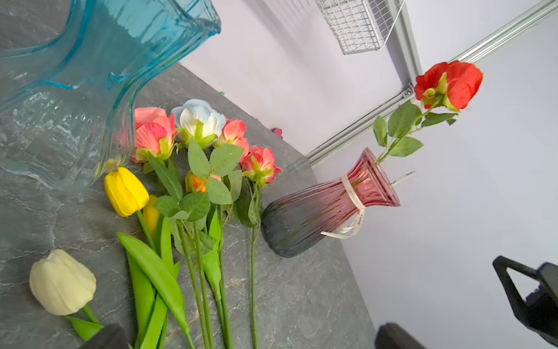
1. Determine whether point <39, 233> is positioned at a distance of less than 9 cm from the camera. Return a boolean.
false
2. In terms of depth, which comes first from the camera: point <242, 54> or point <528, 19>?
point <242, 54>
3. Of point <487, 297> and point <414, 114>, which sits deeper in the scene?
point <487, 297>
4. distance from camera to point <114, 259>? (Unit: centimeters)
23.0 cm
